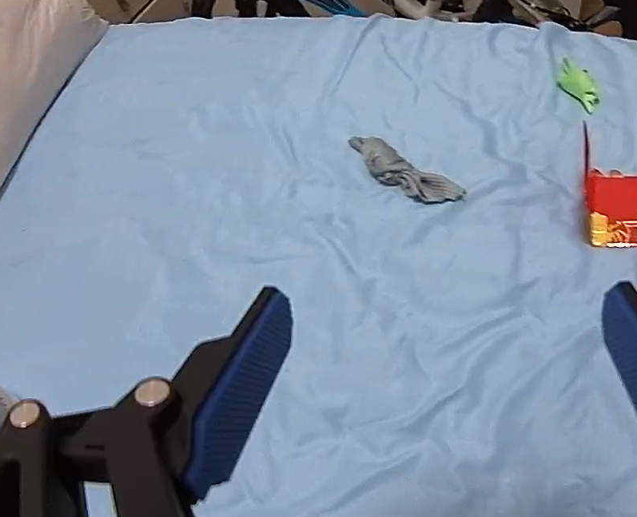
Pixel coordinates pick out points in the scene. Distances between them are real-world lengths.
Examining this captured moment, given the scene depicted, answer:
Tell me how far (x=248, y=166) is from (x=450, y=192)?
235 millimetres

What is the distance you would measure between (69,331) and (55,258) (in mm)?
110

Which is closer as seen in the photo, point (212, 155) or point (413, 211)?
point (413, 211)

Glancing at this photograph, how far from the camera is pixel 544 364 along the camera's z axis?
36.2 cm

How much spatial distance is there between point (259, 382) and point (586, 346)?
34.2 cm

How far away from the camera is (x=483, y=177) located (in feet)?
1.550

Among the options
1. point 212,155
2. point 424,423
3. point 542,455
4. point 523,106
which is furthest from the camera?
point 212,155

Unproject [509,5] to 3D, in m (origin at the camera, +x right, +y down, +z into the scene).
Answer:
(0.389, -0.532, 0.880)

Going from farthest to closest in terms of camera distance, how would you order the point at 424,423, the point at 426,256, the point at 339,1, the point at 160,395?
the point at 339,1, the point at 426,256, the point at 424,423, the point at 160,395

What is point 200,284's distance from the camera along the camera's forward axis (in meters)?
0.494

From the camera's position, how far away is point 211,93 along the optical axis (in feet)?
2.143

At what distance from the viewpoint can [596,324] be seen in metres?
0.365

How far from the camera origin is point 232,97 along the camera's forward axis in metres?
0.636

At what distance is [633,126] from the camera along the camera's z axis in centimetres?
45.5

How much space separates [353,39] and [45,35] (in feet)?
1.772

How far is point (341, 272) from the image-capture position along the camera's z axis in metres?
0.461

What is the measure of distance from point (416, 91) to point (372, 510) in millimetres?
460

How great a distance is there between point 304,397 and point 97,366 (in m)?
0.229

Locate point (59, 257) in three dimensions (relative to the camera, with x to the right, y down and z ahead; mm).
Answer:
(-331, 14, 562)

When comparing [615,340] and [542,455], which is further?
[542,455]

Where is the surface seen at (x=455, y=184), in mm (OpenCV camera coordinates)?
(136, -73, 469)

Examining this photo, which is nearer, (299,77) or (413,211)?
(413,211)

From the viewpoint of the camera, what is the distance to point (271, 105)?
607 millimetres
